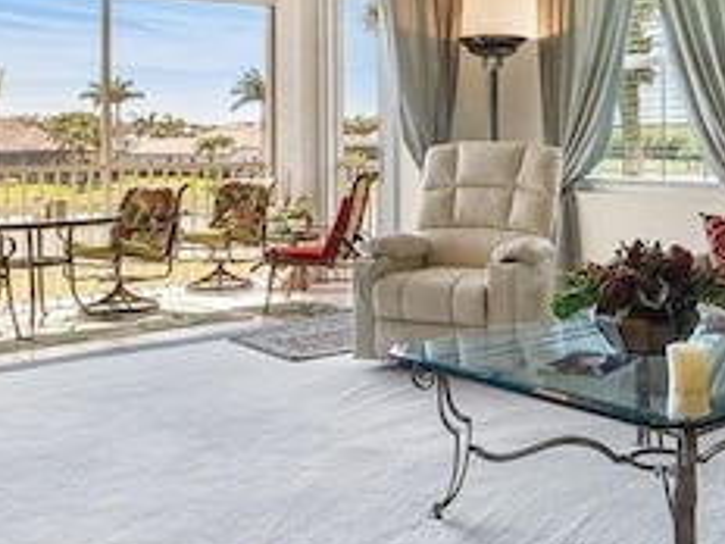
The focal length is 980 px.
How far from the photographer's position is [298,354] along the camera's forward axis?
17.2 feet

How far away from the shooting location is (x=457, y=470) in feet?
10.1

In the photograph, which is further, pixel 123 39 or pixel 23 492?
pixel 123 39

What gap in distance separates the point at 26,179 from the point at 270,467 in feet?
18.9

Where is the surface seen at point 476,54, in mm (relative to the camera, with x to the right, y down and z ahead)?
(709, -1349, 5922)

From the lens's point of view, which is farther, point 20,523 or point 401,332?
point 401,332

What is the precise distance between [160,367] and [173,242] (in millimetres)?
1904

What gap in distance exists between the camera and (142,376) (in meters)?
5.00

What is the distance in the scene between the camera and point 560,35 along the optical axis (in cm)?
562

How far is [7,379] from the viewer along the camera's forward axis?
511 cm

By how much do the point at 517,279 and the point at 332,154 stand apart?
4.05 metres

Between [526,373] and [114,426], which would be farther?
[114,426]

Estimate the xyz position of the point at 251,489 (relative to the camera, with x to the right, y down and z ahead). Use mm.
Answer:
(-325, 672, 3379)

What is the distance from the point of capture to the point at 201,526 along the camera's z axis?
3.09m

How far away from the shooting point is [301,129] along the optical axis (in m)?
8.83

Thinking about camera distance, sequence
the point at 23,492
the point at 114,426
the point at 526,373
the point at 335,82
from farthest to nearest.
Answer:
the point at 335,82
the point at 114,426
the point at 23,492
the point at 526,373

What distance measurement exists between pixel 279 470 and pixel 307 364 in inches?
60.8

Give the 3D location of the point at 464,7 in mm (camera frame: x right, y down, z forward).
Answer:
(658, -1715, 6166)

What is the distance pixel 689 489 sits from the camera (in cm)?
230

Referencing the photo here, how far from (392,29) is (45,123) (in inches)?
156

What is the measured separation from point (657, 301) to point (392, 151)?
3.81 m

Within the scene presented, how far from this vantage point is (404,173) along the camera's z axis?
6.37 metres

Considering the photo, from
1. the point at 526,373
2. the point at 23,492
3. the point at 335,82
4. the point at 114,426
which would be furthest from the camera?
the point at 335,82
